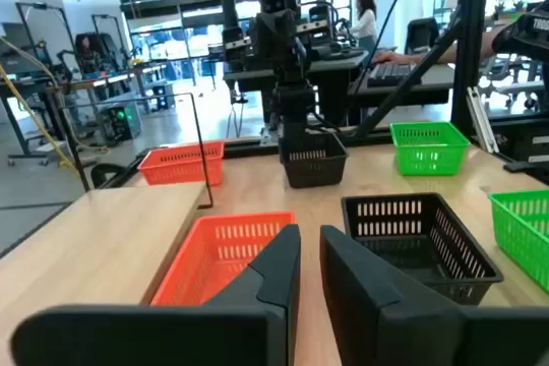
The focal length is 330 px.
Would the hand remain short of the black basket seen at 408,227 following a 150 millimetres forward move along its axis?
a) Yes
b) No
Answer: a
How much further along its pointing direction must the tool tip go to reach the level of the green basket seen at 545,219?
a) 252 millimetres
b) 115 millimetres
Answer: a
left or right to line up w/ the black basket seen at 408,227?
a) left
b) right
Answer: b
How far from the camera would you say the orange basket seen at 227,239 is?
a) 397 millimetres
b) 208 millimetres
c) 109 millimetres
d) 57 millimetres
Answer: a
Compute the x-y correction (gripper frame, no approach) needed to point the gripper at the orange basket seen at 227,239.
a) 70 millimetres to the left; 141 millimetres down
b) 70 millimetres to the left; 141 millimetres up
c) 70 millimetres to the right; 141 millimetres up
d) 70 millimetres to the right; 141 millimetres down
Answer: a
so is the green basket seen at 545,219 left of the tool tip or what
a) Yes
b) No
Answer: b
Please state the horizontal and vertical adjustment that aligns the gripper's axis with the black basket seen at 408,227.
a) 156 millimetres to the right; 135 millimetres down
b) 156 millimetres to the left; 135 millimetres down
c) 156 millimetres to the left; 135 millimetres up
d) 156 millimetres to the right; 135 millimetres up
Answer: a
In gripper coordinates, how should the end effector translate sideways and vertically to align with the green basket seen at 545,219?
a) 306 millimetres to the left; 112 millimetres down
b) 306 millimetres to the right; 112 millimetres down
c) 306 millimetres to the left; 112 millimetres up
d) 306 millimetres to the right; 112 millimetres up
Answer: b
